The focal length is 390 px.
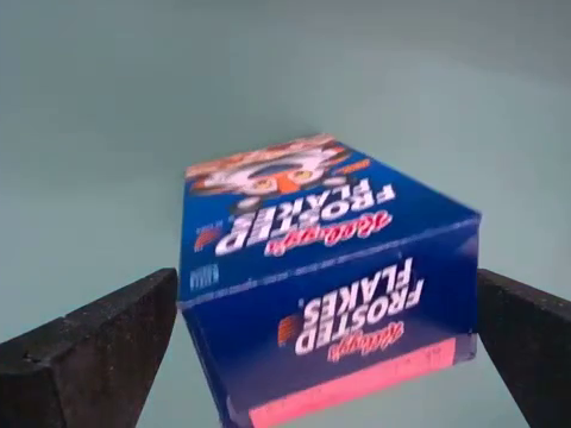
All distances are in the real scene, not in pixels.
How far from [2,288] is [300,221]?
171 mm

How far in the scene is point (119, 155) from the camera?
180 millimetres

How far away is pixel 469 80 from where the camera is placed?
0.679ft

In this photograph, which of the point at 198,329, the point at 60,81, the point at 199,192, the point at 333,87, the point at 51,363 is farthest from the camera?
the point at 333,87

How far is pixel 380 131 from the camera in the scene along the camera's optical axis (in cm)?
20.6

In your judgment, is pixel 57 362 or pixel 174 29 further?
pixel 174 29

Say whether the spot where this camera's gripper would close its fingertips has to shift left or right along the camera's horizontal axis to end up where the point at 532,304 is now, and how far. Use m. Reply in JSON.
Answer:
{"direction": "right", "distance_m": 0.042}

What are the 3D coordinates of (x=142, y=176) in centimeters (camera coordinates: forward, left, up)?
(18.6, 6.9, 1.8)

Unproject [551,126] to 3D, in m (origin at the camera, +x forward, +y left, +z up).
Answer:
(0.229, -0.161, 0.053)

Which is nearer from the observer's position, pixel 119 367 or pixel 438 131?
pixel 119 367

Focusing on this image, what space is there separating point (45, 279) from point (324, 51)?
17.8 cm

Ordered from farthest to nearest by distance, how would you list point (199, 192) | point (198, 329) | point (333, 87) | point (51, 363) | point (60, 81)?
point (333, 87) → point (60, 81) → point (199, 192) → point (198, 329) → point (51, 363)

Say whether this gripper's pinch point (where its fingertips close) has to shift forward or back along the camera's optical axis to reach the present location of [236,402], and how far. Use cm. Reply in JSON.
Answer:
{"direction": "back", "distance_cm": 2.0}

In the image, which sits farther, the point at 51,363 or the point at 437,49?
the point at 437,49

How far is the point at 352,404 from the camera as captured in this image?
273mm

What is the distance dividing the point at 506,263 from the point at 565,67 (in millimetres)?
125

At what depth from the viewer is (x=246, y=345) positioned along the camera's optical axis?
0.085 m

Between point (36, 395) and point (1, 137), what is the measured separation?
15.4 cm

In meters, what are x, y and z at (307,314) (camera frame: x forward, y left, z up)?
(0.086, -0.005, -0.022)

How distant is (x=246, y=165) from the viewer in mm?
168

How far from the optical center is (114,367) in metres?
0.075

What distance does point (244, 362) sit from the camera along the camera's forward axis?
0.283ft

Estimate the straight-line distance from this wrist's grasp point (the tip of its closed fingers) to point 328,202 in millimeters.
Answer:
23

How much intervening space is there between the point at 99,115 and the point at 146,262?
0.076 metres

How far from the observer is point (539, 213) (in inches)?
9.85

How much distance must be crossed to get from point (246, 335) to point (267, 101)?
13.1 centimetres

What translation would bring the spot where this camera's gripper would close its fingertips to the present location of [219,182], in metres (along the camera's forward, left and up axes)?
(0.043, 0.037, 0.032)
